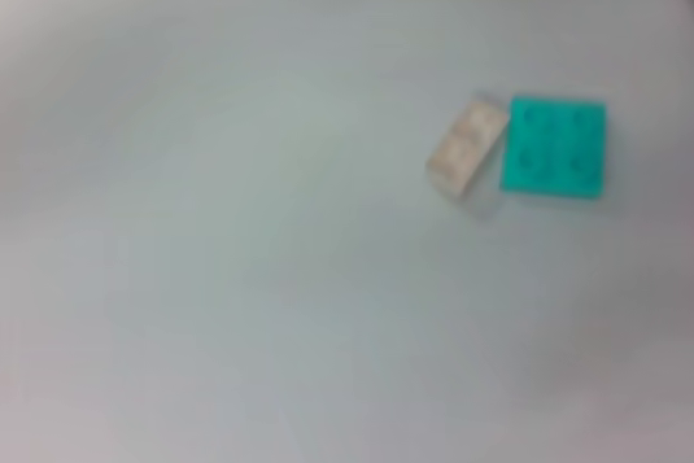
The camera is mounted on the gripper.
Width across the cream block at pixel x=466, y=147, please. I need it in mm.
about 15 mm
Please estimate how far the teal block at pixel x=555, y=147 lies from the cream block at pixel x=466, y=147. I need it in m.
about 0.029 m
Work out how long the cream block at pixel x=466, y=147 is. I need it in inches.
about 1.4 in
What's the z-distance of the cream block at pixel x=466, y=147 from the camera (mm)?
about 274 mm
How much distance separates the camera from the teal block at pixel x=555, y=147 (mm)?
about 267 mm
